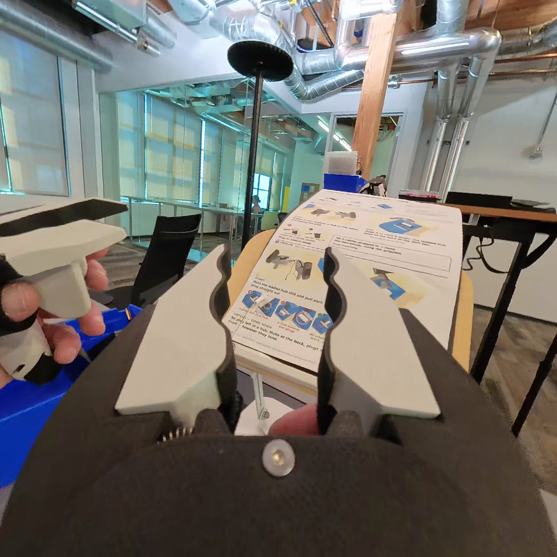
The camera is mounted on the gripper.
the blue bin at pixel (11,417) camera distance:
29.6 cm
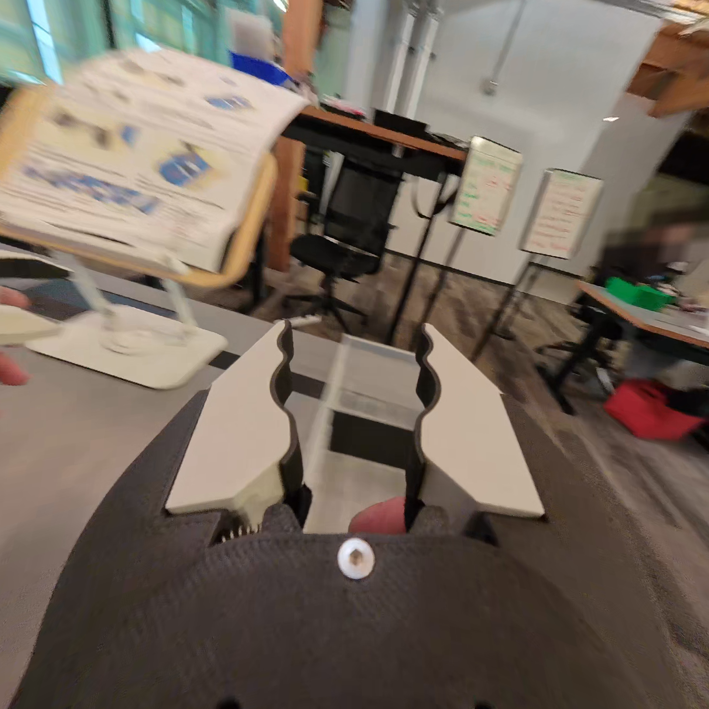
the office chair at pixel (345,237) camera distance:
207.6 cm
